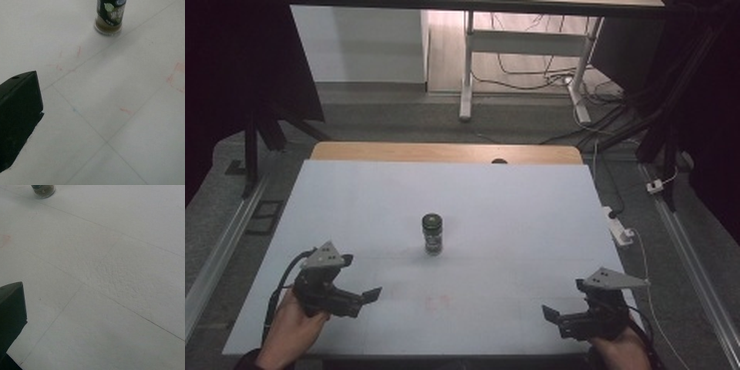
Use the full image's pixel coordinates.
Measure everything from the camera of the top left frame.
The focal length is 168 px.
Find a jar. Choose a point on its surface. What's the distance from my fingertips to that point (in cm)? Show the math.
Where the fingertips would meet: at (122, 85), depth ≈ 10.8 cm
Jar: at (111, 15), depth ≈ 21.7 cm
Ahead = object depth − fingertip depth = 21.7 − 10.8 = 10.9 cm
Right of the fingertips ≈ -0.9 cm
Down from the fingertips ≈ -9.5 cm
Straight-line distance = √(ahead² + right² + down²) = √(10.9² + (-0.9)² + (-9.5)²) = 14.5 cm
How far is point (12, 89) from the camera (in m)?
0.067
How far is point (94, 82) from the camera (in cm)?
20.3
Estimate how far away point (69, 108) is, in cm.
18.3
